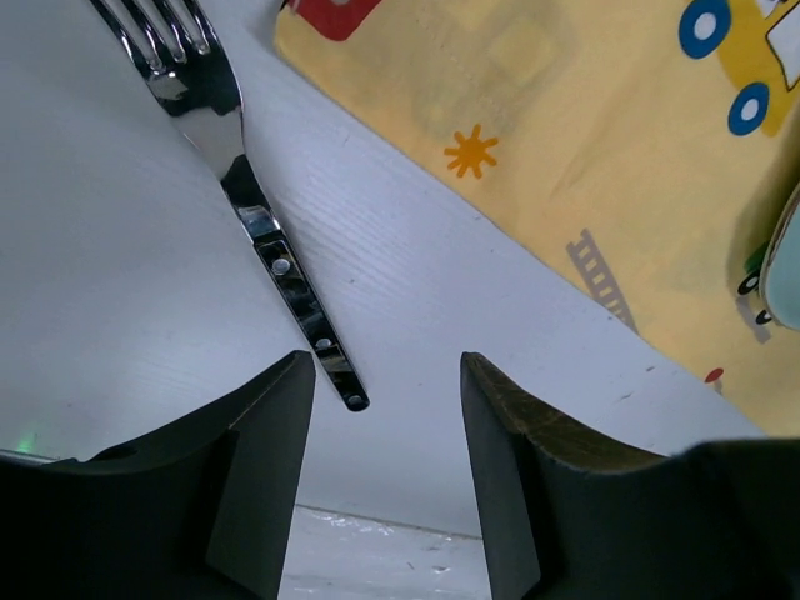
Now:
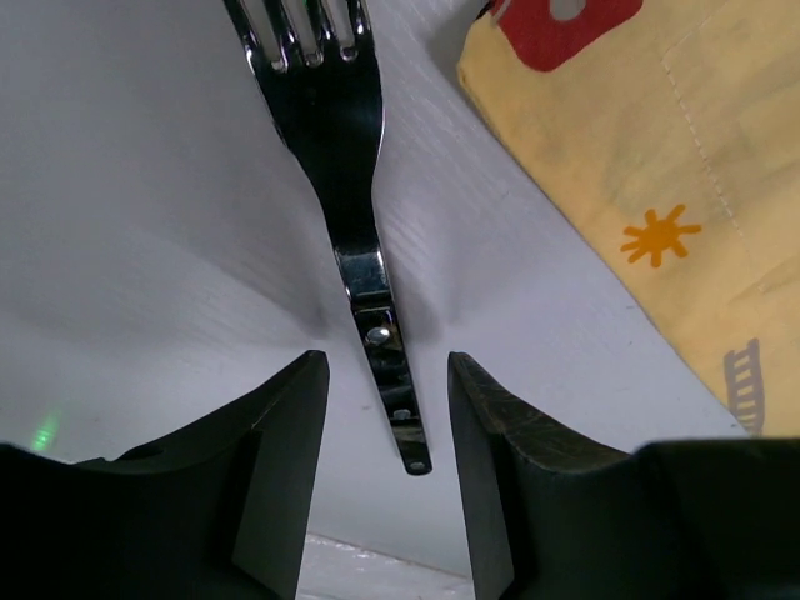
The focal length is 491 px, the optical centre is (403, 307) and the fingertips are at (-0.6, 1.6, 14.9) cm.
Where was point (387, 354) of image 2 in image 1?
[292, 283]
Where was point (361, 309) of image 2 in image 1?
[261, 244]
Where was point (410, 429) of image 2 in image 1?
[335, 359]
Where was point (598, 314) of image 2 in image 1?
[455, 228]
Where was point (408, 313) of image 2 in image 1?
[302, 248]
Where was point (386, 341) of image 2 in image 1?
[289, 271]
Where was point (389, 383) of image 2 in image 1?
[304, 312]
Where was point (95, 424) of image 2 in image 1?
[71, 409]
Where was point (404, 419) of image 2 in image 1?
[326, 348]
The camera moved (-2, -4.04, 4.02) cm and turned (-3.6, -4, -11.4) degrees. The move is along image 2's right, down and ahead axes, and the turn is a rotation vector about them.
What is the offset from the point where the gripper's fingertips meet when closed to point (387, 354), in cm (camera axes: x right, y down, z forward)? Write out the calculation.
Same point in image 1: (292, 283)
Lens distortion: small
Corrected for the turn = (292, 283) rotated by (3.6, 4, 11.4) degrees = (337, 235)
Disparity in y = 235 − 354 = -119 px
Pixels from centre = 235 − 307 = -72 px
Depth = (focal length × move down − pixels from centre × move ahead) / disparity = (491 × (-4.04) − (-72) × 4.02) / (-119) = (-1983.64 − (-289.44)) / (-119) = -1694.2 / (-119) = 14.2 cm
Right of the camera = (x − centre x) × depth / focal length = (387 − 403) × 14.2 / 491 = -0.5 cm
Down from the camera = (y − centre y) × depth / focal length = (354 − 307) × 14.2 / 491 = 1.4 cm
Offset = (right, down, depth) − fingertips = (-0.5, 1.4, 14.2) − (-0.6, 1.6, 14.9) = (0.1, -0.2, -0.7) cm
Between the fingers? yes
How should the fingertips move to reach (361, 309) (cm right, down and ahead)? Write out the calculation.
Same point in image 1: (261, 244)
Lens distortion: small
Corrected for the turn = (261, 244) rotated by (3.6, 4, 11.4) degrees = (314, 190)
Disparity in y = 190 − 309 = -119 px
Pixels from centre = 190 − 307 = -117 px
Depth = (focal length × move down − pixels from centre × move ahead) / disparity = (491 × (-4.04) − (-117) × 4.02) / (-119) = (-1983.64 − (-470.34)) / (-119) = -1513.3 / (-119) = 12.7 cm
Right of the camera = (x − centre x) × depth / focal length = (361 − 403) × 12.7 / 491 = -1.1 cm
Down from the camera = (y − centre y) × depth / focal length = (309 − 307) × 12.7 / 491 = 0.1 cm
Offset = (right, down, depth) − fingertips = (-1.1, 0.1, 12.7) − (-0.6, 1.6, 14.9) = (-0.5, -1.5, -2.2) cm
Between the fingers? no
